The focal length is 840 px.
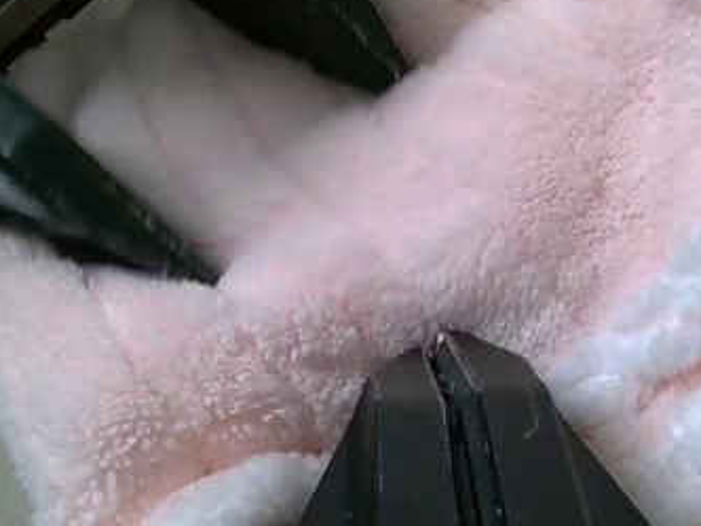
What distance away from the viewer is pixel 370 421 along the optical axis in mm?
75

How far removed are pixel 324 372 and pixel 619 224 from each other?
0.131ft

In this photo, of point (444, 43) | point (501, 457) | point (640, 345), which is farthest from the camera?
point (444, 43)

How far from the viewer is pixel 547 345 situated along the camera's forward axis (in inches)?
3.80

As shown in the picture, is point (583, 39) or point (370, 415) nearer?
point (370, 415)

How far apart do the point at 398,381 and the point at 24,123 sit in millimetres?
61

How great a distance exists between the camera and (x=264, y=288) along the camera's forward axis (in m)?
0.10

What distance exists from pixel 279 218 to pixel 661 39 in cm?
5.4

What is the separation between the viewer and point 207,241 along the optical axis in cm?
11.1

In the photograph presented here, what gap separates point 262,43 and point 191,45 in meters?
0.01

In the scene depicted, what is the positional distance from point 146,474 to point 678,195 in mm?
69

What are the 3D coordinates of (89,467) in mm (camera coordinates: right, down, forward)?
(-27, 21, 85)

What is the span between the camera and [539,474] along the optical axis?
6.7 cm

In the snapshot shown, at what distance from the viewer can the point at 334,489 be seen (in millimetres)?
70

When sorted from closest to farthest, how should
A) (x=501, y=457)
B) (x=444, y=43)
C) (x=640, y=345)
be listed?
(x=501, y=457)
(x=640, y=345)
(x=444, y=43)

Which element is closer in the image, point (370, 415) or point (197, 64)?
point (370, 415)

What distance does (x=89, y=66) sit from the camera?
148mm

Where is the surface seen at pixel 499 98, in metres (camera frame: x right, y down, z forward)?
(0.020, -0.022, 0.113)

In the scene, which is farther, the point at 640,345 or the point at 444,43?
the point at 444,43

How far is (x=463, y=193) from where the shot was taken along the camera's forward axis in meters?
0.10

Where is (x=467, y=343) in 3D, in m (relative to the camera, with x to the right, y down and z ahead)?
(0.013, 0.009, 0.091)

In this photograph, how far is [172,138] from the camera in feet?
0.43
